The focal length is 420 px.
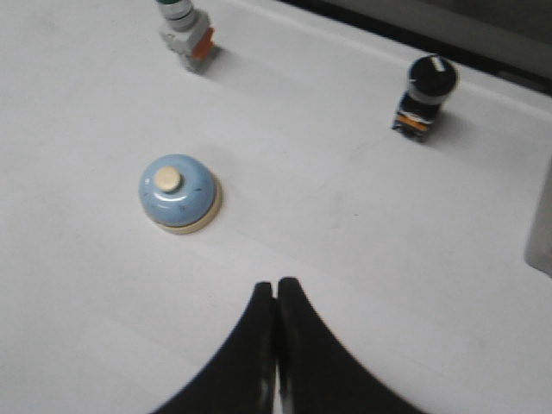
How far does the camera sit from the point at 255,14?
0.424m

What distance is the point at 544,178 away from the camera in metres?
0.347

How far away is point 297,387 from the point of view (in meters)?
0.068

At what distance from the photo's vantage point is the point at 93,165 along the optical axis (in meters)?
0.369

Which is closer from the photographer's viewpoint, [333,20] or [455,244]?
[455,244]

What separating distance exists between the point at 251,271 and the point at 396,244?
4.53 inches

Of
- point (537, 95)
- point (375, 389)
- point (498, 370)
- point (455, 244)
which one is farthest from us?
point (537, 95)

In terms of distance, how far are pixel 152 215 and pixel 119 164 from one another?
7.5 cm

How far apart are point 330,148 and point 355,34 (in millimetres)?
125

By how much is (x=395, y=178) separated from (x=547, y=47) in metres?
0.160

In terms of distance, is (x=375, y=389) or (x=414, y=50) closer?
(x=375, y=389)

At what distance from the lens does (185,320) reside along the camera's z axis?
319 mm

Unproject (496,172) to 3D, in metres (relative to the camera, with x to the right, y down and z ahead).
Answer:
(0.183, -0.020, 0.351)

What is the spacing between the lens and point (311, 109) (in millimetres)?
380

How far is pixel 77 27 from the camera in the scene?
0.426 m

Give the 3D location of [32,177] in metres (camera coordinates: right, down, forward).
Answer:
(-0.206, -0.017, 0.366)

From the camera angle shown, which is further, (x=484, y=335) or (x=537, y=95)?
(x=537, y=95)

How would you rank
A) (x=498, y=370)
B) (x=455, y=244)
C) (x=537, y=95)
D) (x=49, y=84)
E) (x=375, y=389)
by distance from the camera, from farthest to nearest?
(x=49, y=84) > (x=537, y=95) > (x=455, y=244) > (x=498, y=370) > (x=375, y=389)

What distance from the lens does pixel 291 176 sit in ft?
1.174

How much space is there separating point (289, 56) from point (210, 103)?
0.089 meters

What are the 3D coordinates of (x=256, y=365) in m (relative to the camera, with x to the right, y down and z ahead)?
(-0.003, 0.029, 0.074)

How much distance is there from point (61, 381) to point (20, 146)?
20.4 cm

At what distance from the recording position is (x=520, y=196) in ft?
1.124
